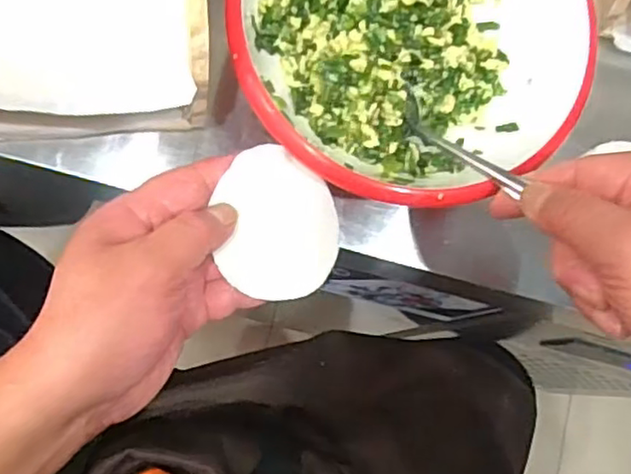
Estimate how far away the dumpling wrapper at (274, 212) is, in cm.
33.6
